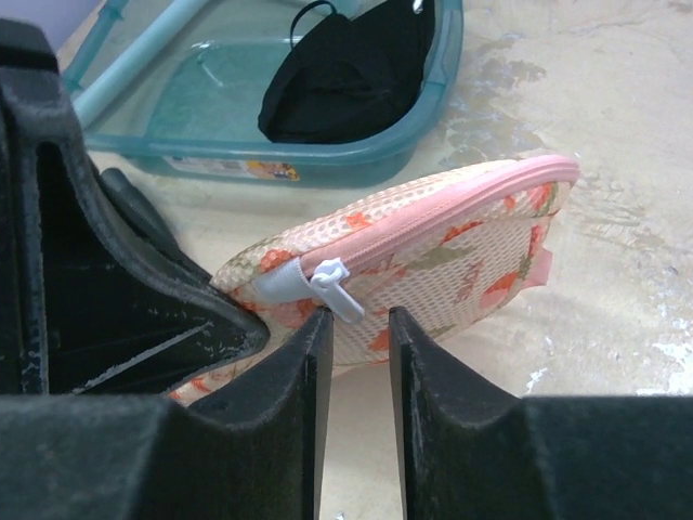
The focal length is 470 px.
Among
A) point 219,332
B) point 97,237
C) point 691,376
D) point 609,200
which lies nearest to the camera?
point 97,237

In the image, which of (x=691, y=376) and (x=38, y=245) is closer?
(x=38, y=245)

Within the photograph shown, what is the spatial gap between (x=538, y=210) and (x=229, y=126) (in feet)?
1.337

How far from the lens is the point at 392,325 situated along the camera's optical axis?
0.125 m

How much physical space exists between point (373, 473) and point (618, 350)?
19.1 centimetres

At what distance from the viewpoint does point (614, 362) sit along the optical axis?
1.032ft

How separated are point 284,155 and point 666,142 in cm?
31.4

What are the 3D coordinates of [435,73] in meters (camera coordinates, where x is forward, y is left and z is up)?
(0.355, -0.068, 0.142)

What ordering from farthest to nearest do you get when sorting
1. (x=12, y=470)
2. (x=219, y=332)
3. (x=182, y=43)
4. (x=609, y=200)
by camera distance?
1. (x=182, y=43)
2. (x=609, y=200)
3. (x=219, y=332)
4. (x=12, y=470)

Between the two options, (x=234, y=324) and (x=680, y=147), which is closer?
(x=234, y=324)

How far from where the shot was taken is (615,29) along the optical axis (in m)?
0.444

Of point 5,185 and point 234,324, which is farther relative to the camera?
point 234,324

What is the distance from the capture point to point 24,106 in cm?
8.1

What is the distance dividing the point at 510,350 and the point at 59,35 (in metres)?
0.710

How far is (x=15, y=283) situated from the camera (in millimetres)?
90

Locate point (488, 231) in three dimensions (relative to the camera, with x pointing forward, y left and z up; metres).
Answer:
(0.148, -0.045, 0.009)

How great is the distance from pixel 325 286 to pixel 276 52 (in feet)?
1.533

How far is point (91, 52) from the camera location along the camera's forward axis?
0.490 m

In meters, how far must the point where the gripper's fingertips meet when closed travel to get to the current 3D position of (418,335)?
0.037

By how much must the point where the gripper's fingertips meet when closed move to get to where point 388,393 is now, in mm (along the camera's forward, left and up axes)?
(192, -26, -80)

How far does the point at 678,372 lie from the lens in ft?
0.993

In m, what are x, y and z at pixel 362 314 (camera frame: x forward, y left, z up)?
(0.148, -0.005, -0.017)

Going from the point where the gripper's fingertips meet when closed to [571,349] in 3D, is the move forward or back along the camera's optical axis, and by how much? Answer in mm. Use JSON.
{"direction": "forward", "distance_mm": 175}

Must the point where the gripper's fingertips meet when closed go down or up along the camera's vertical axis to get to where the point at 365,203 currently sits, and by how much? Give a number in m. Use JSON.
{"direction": "up", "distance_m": 0.034}

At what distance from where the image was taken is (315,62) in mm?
425

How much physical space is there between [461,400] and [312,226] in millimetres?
78

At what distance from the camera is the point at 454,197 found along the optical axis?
0.134m
